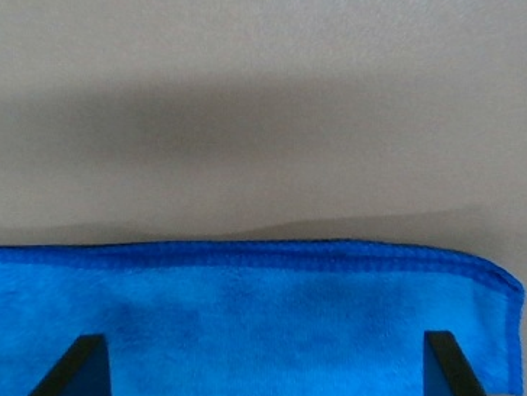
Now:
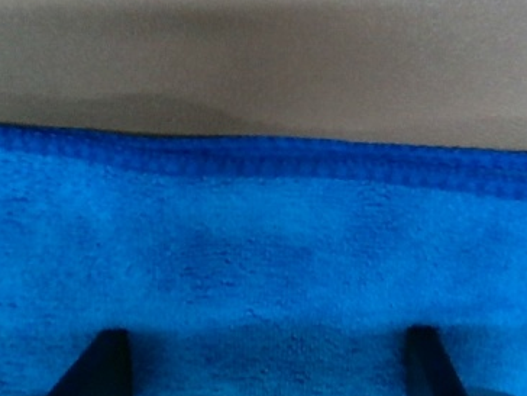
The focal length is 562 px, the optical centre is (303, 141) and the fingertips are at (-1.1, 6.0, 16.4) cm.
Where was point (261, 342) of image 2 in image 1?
[173, 375]
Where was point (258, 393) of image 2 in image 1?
out of view
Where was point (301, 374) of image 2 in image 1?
[201, 395]
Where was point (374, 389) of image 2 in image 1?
out of view
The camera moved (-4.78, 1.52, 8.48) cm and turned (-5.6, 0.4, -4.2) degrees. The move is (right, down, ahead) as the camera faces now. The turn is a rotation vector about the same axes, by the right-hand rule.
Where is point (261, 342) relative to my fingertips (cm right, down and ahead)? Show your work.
Match in image 1: (173, 375)
Lens distortion: small
With the camera's turn undone = (173, 375) rotated by (5.6, -0.4, 4.2) degrees = (159, 303)
Shift in x = 159 − 261 = -102 px
Pixels from centre = 159 − 303 = -144 px
Depth = (focal length × move right − pixels from centre × move ahead) ÷ shift = (562 × (-4.78) − (-144) × 8.48) ÷ (-102) = (-2686.36 − (-1221.12)) ÷ (-102) = -1465.24 ÷ (-102) = 14.4 cm
Right of the camera = (x − centre x) × depth ÷ focal length = (261 − 303) × 14.4 ÷ 562 = -1.1 cm
Down from the camera = (y − centre y) × depth ÷ focal length = (342 − 141) × 14.4 ÷ 562 = 5.2 cm
Offset = (right, down, depth) − fingertips = (-1.1, 5.2, 14.4) − (-1.1, 6.0, 16.4) = (0.0, -0.8, -2.0) cm
Would the fingertips close on that exact spot? maybe
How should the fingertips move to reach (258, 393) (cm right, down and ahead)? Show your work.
Match in image 1: out of view, so can't triangulate
Depth by eye ≈ 14.7 cm
Right of the camera = (x − centre x) × depth ÷ focal length = (258 − 303) × 14.7 ÷ 562 = -1.2 cm
Down from the camera = (y − centre y) × depth ÷ focal length = (393 − 141) × 14.7 ÷ 562 = 6.6 cm
Offset = (right, down, depth) − fingertips = (-1.2, 6.6, 14.7) − (-1.1, 6.0, 16.4) = (-0.1, 0.6, -1.7) cm
Would the fingertips close on that exact spot? yes
